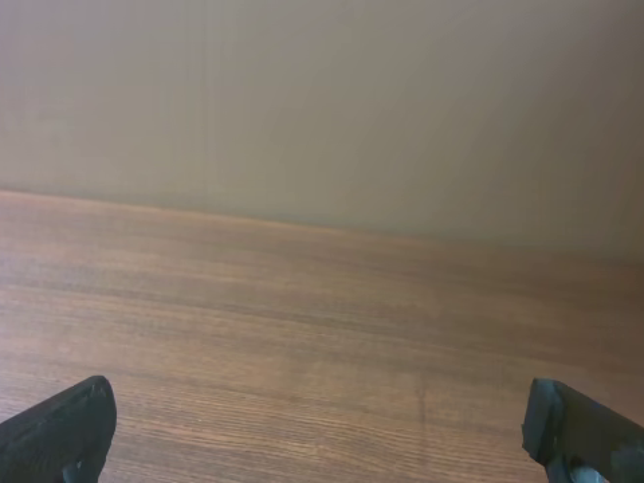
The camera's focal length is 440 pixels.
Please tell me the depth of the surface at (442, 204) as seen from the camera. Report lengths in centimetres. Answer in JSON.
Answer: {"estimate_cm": 61.6}
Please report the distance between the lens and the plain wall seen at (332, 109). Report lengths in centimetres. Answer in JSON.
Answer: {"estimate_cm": 57.5}
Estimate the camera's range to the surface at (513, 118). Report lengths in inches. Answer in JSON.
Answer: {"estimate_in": 21.9}
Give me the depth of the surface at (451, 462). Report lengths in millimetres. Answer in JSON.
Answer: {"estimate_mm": 296}
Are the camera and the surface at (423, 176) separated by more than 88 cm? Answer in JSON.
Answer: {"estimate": false}
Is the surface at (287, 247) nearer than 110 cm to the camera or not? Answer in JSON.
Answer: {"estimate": true}
